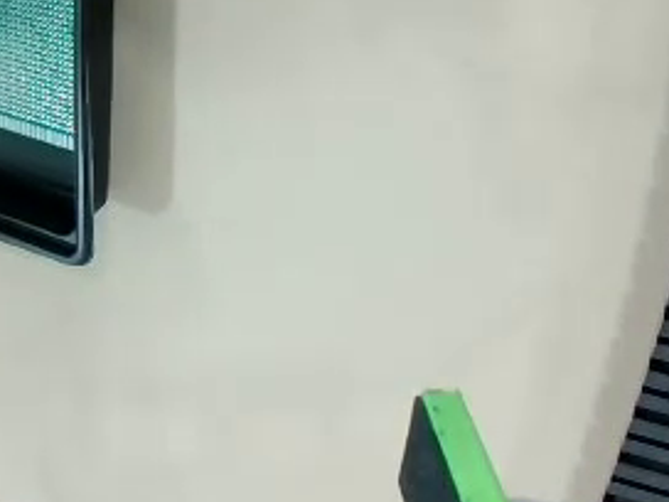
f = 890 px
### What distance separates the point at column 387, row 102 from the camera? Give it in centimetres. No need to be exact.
~26 centimetres

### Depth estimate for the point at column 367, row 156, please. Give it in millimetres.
~269 millimetres

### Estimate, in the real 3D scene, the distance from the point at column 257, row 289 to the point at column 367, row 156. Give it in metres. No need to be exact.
~0.07 metres

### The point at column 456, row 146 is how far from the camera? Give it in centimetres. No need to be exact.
~26 centimetres

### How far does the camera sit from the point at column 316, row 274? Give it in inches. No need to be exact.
~12 inches

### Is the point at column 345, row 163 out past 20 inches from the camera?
no

